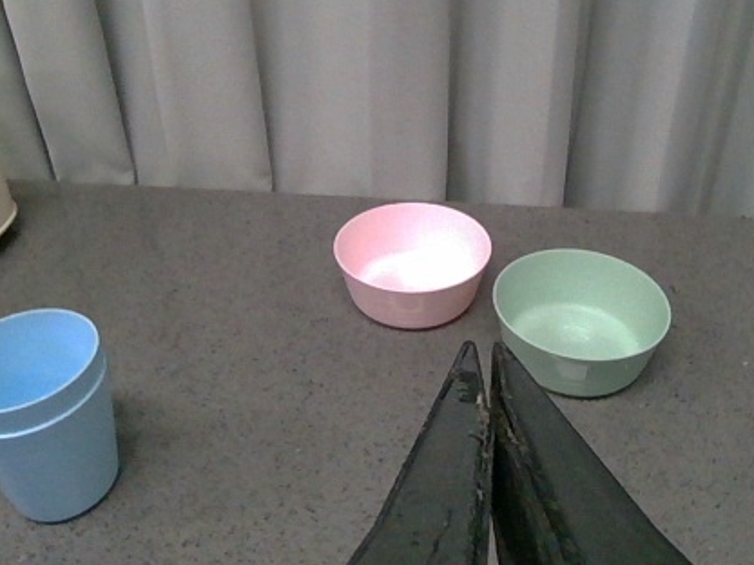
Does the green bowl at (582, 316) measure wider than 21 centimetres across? No
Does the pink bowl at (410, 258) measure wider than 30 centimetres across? No
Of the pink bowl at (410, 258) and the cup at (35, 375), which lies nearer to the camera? The cup is nearer.
